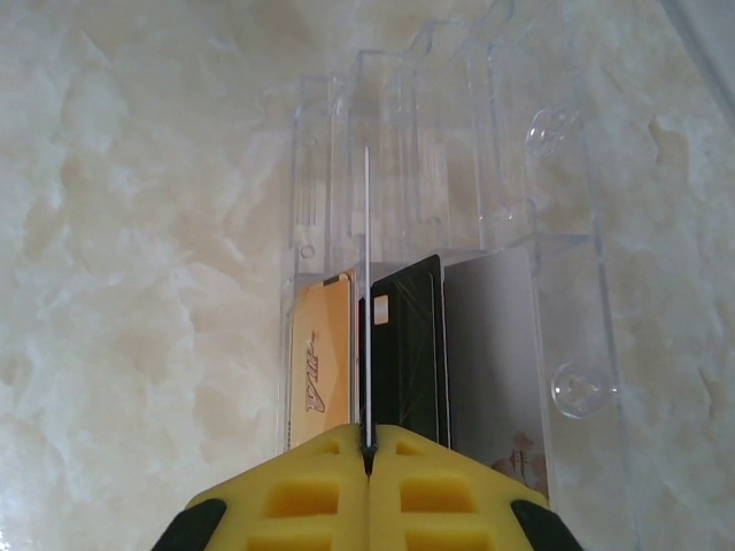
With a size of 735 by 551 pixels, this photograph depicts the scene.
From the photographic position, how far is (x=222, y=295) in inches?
8.51

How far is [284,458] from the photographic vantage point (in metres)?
0.077

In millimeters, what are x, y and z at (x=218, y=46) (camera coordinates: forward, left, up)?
(247, 82, 129)

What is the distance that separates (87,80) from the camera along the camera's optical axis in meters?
0.228

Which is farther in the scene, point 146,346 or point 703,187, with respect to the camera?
point 703,187

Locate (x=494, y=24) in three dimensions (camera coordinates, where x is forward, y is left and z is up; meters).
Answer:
(0.287, -0.081, 0.164)

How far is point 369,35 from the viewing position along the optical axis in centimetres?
26.7

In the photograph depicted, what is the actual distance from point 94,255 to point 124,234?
0.016m

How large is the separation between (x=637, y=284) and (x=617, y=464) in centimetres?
10.2

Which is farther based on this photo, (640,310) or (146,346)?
(640,310)

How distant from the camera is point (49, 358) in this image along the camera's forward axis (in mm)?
196

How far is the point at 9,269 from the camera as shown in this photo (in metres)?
0.201

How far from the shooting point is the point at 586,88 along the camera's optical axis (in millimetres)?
288

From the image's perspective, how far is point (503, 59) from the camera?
0.924 feet

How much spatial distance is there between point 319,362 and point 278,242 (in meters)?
0.073

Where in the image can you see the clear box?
(459,184)

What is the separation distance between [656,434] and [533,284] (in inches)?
6.37

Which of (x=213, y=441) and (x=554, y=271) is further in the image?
(x=554, y=271)
